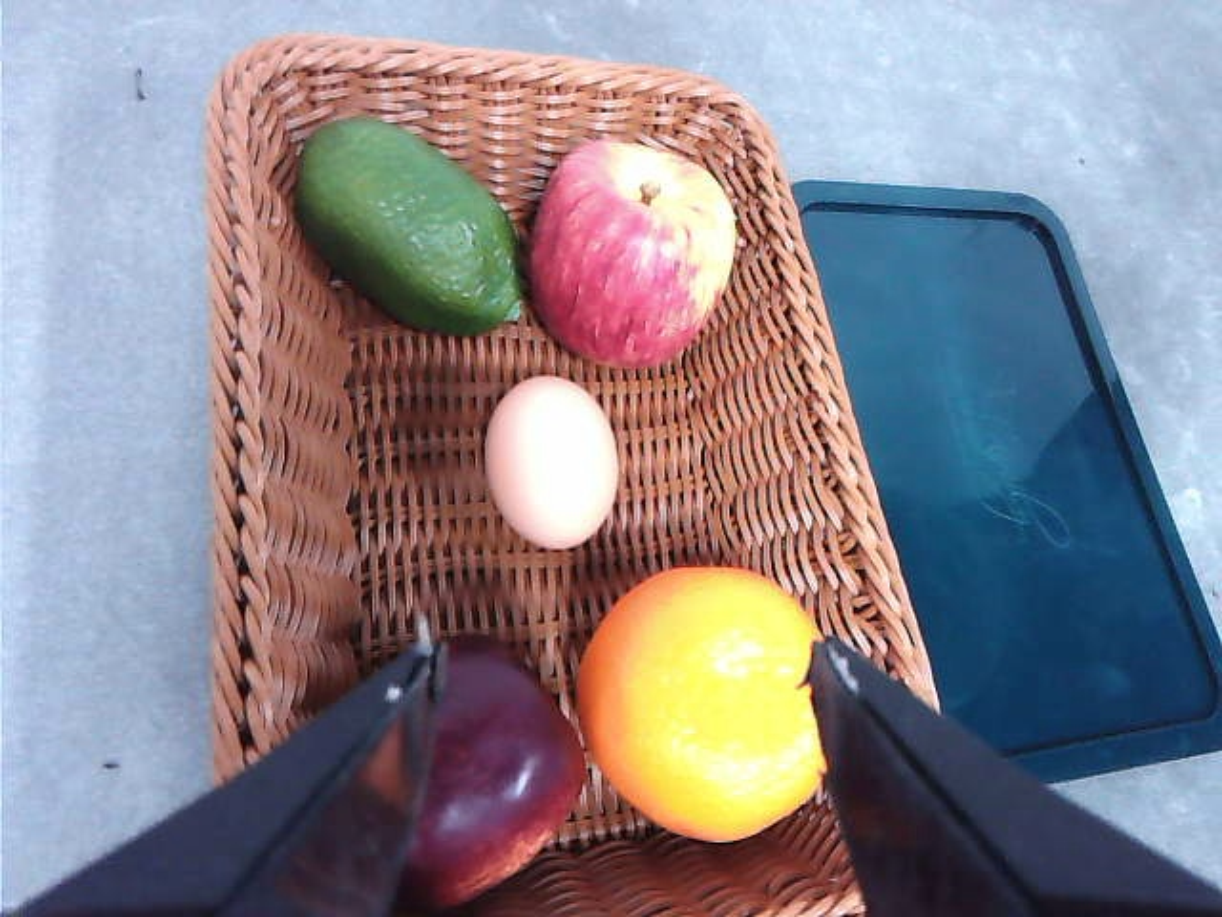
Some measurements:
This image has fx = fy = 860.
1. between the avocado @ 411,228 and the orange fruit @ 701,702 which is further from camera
avocado
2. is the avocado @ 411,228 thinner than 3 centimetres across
no
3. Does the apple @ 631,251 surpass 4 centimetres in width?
yes
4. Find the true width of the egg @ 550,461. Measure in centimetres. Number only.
4.3
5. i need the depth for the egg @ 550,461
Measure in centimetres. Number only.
27.3
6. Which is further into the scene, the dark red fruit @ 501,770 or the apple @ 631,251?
apple
